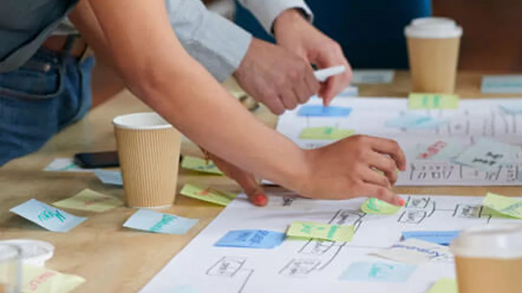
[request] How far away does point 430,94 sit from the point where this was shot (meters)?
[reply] Approx. 2.424 meters.
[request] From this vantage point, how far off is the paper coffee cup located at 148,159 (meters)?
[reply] Approx. 1.837 meters.
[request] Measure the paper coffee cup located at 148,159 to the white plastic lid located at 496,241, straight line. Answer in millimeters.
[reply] Approx. 606 millimeters.
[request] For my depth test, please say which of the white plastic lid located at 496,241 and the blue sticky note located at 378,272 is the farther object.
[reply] The blue sticky note.
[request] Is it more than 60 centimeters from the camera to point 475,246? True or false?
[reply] True.
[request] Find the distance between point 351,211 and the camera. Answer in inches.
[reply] Approx. 71.7 inches.
